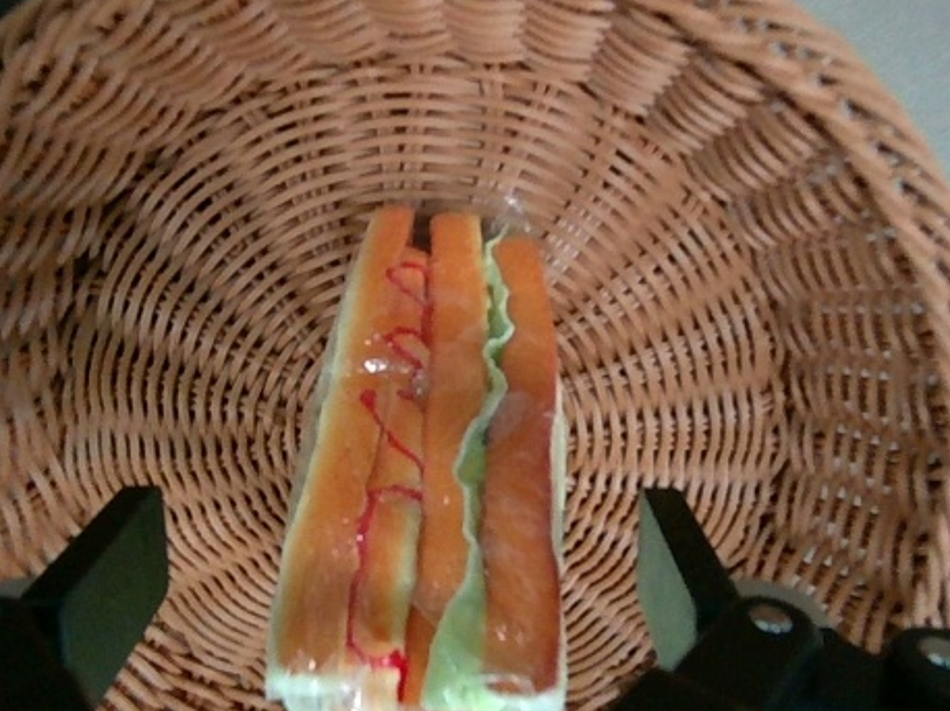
State the up/down offset of the basket at pixel <92, 152> from the gripper's pointing line in the gripper frame. Use a full sentence.
Answer: In the eye-in-hand camera, the up/down gap between the gripper's aim and the basket at pixel <92, 152> is 0.068 meters up.
how about the sandwich at pixel <432, 463>, up or down from the gripper's centerline in the gripper cam? Use a full sentence.
Answer: In the camera picture, the jaws need to travel toward the sandwich at pixel <432, 463> by going up.
What is the projected distance from the fingertips to the basket at pixel <92, 152> along the approach direction? Use a full sentence.
Answer: To be level with the basket at pixel <92, 152>, the gripper must still advance 0.059 meters.
